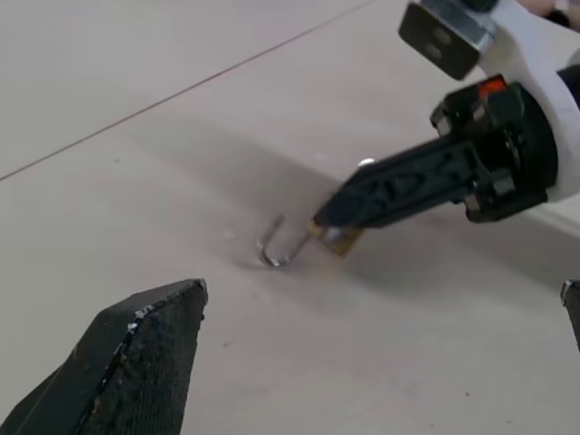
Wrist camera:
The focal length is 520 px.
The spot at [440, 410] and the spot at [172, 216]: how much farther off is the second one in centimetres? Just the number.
5.7

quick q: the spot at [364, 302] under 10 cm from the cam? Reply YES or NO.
NO

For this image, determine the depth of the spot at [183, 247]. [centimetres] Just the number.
23.4

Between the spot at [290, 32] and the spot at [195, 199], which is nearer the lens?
spot at [195, 199]

